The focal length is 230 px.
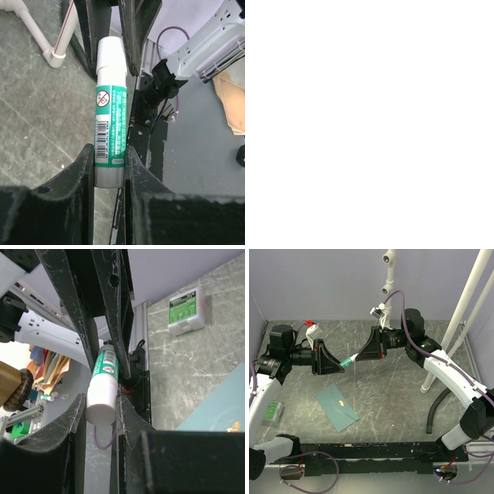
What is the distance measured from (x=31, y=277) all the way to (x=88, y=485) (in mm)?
648

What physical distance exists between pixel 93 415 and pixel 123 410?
2.9 centimetres

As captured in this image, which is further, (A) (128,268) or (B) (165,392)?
(B) (165,392)

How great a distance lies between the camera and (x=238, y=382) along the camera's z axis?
17.80 inches

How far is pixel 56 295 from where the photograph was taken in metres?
0.763

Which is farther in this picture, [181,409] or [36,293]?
[36,293]

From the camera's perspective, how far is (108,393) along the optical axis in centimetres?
13.7

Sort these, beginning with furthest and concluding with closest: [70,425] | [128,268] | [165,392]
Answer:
[165,392], [128,268], [70,425]

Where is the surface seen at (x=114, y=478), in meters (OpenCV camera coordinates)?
(-0.020, 0.254, 0.534)

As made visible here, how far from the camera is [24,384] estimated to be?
1525 millimetres

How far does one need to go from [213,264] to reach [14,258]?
55.8 cm

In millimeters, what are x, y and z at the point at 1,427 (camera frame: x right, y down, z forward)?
(-550, 255, 995)

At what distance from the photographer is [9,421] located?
101.8cm

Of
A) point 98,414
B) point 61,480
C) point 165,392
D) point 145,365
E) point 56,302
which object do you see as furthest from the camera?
point 56,302

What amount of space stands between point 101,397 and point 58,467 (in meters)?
0.066

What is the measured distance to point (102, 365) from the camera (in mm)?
167

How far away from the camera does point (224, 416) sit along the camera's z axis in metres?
0.439

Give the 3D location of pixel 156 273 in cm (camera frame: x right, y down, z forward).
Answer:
(10.2, -29.6, 68.0)

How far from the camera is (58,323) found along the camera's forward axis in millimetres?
806

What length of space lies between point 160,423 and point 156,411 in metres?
0.032

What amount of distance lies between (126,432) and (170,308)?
0.578m

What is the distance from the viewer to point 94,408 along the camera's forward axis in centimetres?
12.9

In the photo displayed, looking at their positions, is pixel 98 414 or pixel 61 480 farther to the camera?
pixel 98 414
